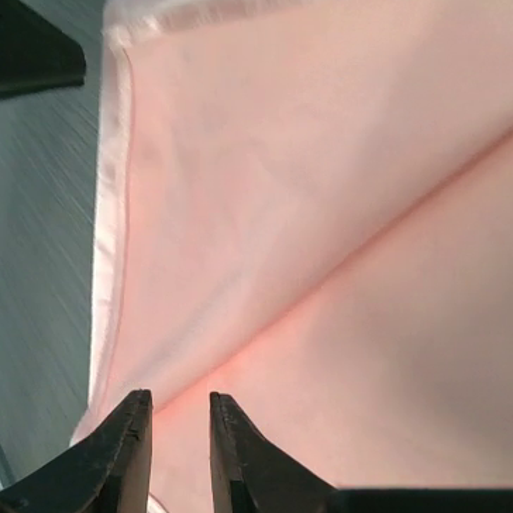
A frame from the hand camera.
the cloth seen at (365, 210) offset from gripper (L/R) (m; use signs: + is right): 0.054
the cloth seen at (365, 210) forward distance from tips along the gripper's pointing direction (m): 0.050
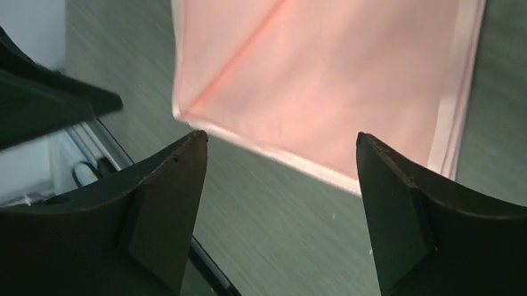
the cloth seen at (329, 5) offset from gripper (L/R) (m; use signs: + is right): 0.029
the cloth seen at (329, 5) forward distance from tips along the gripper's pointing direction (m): 0.096
